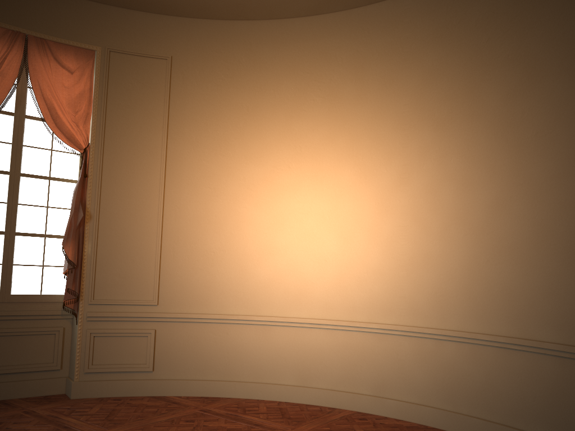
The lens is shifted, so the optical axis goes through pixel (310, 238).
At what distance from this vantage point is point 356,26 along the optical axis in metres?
5.39

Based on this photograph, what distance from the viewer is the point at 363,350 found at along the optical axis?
504 cm

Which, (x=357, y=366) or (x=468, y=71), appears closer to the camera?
(x=468, y=71)

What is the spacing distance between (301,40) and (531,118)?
2753 mm

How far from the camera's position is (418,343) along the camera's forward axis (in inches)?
186

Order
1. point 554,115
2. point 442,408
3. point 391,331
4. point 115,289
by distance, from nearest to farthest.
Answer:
point 554,115
point 442,408
point 391,331
point 115,289

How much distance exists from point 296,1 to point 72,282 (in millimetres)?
3788

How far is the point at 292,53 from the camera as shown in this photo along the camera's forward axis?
5634 millimetres

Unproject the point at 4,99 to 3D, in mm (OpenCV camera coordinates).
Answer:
(-3064, -1398, 4990)

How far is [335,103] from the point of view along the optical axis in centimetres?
542

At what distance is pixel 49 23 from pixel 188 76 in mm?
1482

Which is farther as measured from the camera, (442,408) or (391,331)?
(391,331)

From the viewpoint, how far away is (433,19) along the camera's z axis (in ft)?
16.1

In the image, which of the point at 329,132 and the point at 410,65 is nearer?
the point at 410,65

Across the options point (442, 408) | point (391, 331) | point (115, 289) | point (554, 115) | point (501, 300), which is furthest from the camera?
point (115, 289)

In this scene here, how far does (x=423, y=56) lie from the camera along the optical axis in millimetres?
4940

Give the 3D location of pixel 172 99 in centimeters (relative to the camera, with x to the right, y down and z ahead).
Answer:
(-156, -158, 564)

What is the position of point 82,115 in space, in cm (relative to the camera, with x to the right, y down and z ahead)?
(-246, -132, 536)

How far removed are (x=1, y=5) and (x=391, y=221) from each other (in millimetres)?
4462

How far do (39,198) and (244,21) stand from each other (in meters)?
3.01

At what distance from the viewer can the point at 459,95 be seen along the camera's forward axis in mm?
4647

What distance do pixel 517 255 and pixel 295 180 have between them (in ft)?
8.08

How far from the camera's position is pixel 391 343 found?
489cm
